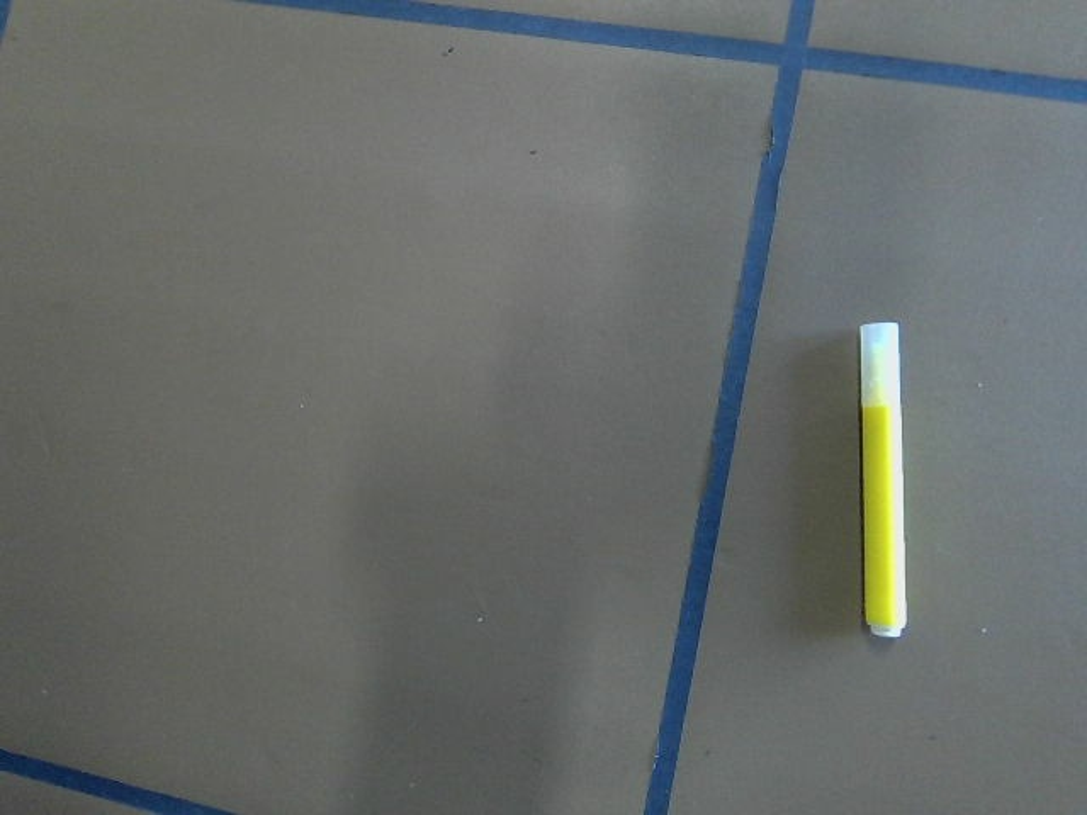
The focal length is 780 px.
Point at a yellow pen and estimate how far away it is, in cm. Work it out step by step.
Position in the image: (880, 372)
Edges: (878, 323), (886, 635)
Apparent span = √((886 − 878)² + (635 − 323)²) = 312 px
True span ≈ 13.2 cm
Depth = focal length × true span ÷ apparent span = 780 × 13.2 ÷ 312 = 33.0 cm
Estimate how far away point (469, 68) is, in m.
0.374
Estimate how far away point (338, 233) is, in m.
0.378
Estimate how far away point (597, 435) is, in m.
0.358
